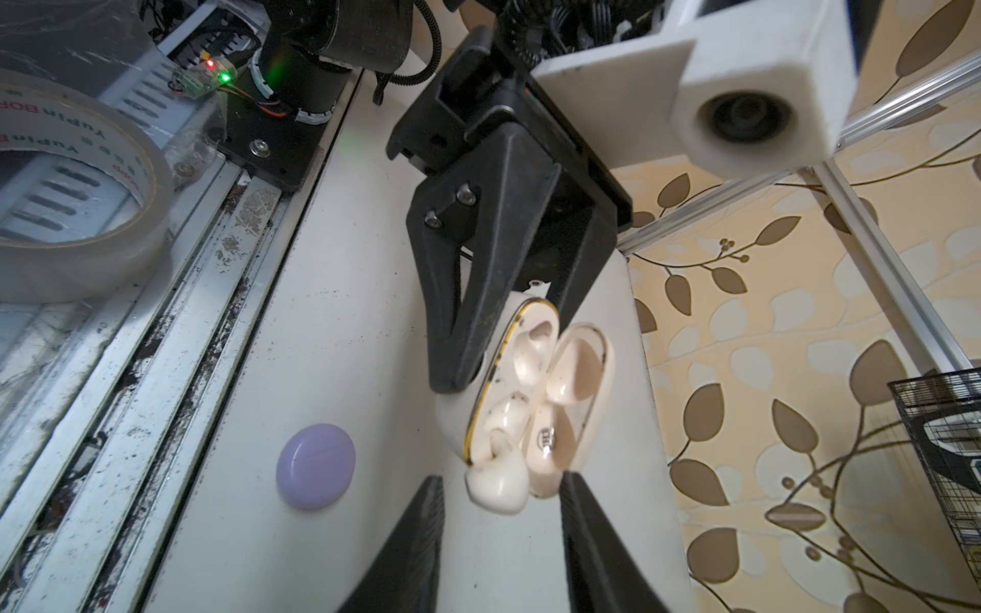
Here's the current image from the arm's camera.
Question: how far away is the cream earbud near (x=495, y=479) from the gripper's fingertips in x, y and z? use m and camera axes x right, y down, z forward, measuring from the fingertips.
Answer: (-0.001, -0.004, 0.000)

